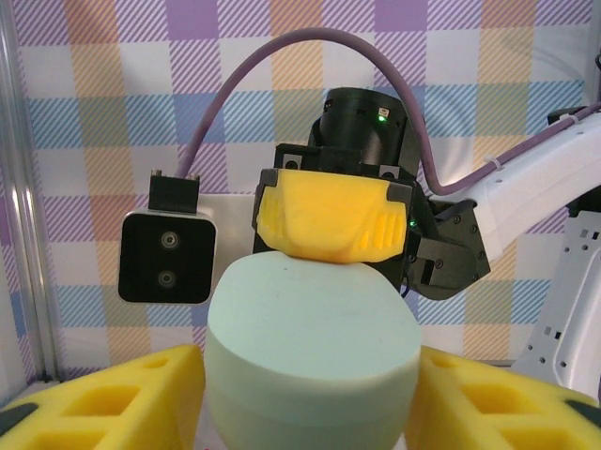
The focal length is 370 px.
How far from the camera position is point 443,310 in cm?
69.8

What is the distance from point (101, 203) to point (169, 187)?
1.975 feet

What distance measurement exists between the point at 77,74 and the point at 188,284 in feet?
2.142

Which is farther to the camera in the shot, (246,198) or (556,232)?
(556,232)

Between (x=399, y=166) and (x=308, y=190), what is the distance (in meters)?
0.158

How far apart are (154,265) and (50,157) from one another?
0.657m

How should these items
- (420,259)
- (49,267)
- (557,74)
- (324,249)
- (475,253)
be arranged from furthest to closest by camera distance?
(49,267) > (557,74) > (475,253) > (420,259) > (324,249)

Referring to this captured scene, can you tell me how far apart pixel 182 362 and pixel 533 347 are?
41.6 cm

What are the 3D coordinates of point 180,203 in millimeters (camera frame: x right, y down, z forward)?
(-54, -11, 174)

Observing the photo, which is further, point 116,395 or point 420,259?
point 420,259

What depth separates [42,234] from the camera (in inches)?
27.49

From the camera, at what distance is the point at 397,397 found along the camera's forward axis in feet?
0.194

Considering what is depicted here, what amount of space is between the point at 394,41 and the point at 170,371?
674mm

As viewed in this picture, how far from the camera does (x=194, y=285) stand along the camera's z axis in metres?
0.174

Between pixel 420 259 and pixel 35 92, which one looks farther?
pixel 35 92

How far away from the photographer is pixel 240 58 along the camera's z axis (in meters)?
0.634

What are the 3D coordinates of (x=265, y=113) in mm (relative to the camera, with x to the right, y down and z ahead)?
(-53, -199, 651)

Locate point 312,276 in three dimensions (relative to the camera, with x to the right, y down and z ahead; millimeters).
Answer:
(4, 11, 81)

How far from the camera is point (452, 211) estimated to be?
10.52 inches

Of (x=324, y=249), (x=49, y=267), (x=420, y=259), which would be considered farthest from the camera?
(x=49, y=267)

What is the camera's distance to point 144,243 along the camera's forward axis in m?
0.165

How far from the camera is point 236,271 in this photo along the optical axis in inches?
3.27

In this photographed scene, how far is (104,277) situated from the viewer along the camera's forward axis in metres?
0.716
